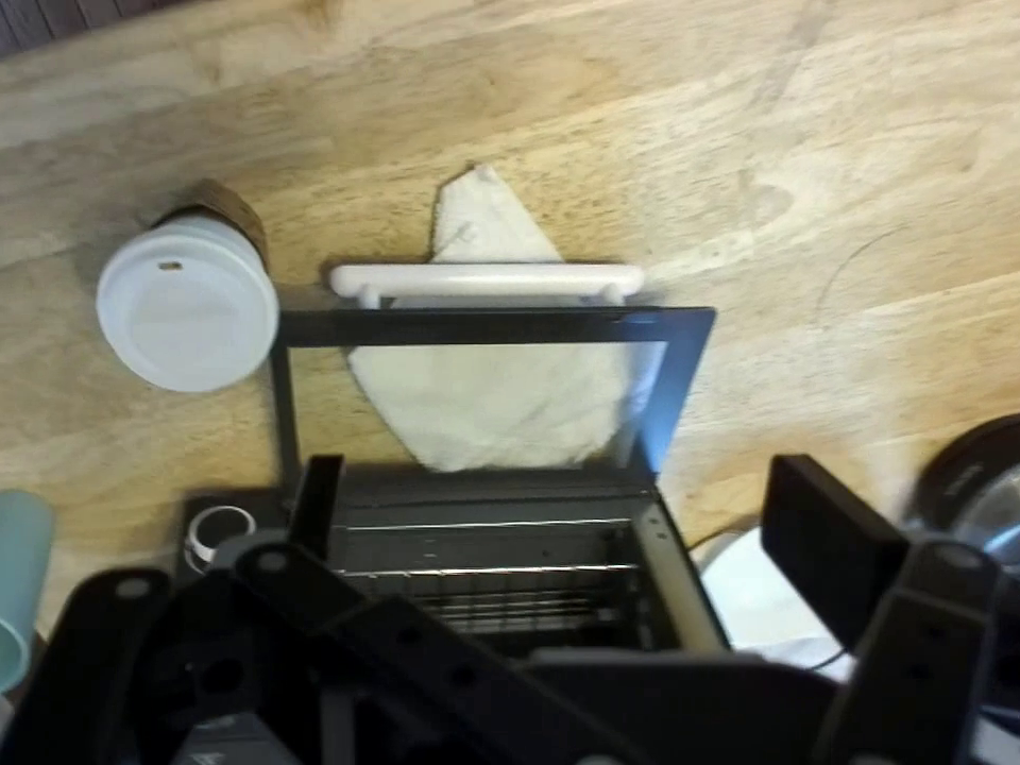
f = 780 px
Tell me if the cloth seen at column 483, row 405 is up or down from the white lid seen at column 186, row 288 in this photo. Down.
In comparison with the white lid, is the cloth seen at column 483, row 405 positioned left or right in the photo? Right.
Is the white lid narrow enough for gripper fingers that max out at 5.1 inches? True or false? True.
